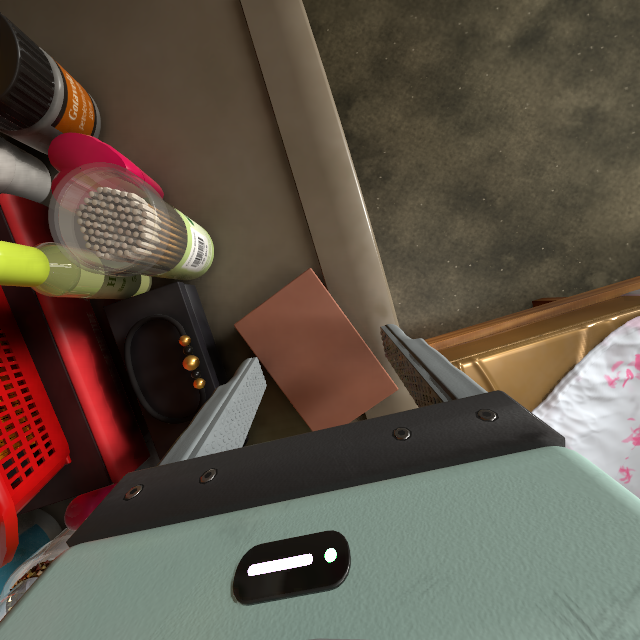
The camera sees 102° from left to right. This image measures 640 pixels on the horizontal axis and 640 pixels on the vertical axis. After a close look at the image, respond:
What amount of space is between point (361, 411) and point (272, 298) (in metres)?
0.110

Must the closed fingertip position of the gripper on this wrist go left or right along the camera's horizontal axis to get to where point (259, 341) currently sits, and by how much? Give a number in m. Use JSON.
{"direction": "left", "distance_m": 0.047}

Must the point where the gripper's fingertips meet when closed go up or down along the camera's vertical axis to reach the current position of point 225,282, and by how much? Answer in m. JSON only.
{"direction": "up", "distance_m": 0.059}

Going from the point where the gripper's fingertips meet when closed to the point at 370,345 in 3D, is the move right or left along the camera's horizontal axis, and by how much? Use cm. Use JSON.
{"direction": "right", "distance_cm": 4.2}

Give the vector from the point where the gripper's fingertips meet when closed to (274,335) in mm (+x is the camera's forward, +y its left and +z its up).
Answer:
(11, 36, 15)

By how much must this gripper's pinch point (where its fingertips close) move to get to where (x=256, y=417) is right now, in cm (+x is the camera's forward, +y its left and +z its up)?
(4.5, 5.8, -6.1)

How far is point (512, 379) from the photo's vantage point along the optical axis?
75.7cm

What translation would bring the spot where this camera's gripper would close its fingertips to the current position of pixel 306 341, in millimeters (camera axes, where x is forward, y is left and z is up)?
(10, 11, 10)

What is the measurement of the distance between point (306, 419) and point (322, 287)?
0.102 meters

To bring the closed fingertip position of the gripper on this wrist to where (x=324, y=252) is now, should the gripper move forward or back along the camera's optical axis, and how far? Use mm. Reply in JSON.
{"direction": "forward", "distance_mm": 33}

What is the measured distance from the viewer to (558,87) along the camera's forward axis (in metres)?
1.143

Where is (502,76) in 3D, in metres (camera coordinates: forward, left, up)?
(1.144, -0.815, 1.088)

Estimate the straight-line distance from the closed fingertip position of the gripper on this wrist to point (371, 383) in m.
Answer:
0.045

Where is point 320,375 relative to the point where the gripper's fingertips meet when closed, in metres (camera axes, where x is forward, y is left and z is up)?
(0.012, 0.001, -0.016)

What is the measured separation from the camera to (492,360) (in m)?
0.754

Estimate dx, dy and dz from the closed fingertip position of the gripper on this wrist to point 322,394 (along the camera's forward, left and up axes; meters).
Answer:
(0.013, -0.001, -0.031)

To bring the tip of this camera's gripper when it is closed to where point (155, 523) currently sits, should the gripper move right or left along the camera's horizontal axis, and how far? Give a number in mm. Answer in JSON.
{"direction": "left", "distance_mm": 37}

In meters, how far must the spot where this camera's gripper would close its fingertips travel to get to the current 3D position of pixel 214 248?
0.132

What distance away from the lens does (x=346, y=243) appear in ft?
0.708

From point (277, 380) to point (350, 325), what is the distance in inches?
2.76
